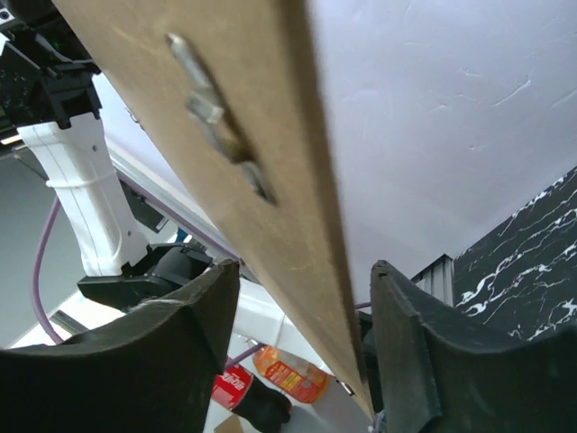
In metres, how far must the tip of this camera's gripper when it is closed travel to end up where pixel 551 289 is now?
0.423

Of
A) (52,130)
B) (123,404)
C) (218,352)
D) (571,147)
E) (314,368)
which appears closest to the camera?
(123,404)

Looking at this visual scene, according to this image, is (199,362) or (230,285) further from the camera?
(230,285)

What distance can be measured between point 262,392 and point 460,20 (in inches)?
29.53

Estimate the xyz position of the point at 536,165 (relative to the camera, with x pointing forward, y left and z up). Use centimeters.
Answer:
(57.5, -38.7, 8.0)

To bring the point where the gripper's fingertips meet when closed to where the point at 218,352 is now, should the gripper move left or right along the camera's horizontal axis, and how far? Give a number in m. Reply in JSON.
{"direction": "left", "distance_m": 0.025}

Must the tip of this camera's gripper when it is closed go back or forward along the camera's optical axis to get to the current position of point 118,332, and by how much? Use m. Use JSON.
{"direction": "back", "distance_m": 0.070}

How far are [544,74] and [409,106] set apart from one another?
190 mm

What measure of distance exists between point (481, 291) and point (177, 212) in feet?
1.867

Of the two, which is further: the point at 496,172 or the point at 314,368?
the point at 314,368

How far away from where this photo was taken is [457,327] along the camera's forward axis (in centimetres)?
7.7

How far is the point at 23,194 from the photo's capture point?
9.587ft

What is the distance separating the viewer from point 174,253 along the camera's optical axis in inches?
19.70

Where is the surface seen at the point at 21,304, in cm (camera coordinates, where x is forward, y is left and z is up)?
(253.9, 164.4, -54.3)

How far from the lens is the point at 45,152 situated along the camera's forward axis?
41.3 centimetres

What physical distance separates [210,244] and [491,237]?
50.3cm

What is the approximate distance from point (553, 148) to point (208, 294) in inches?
24.82

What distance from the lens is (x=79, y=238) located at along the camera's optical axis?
46.2 cm

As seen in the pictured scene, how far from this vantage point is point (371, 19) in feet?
1.841

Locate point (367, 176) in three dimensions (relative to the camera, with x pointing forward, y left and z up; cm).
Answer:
(67.9, -13.9, 7.1)

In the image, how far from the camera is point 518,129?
1.843 ft

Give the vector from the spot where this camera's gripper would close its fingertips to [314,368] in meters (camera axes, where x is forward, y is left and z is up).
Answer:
(0.632, -0.047, -0.287)

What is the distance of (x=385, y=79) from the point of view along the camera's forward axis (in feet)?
1.947

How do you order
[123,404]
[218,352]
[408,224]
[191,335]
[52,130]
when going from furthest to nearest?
[408,224] → [52,130] → [218,352] → [191,335] → [123,404]

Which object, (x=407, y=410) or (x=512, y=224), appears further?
(x=512, y=224)

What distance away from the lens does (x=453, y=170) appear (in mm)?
623

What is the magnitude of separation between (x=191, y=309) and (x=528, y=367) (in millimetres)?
73
